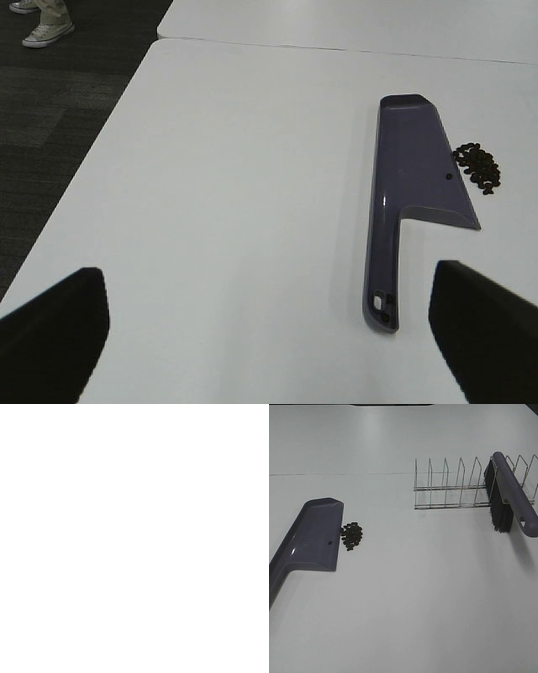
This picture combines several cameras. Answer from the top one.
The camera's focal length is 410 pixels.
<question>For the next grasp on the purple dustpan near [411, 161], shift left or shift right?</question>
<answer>Confirmed: right.</answer>
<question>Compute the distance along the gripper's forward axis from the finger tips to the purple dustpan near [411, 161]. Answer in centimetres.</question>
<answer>39.3 cm or so.</answer>
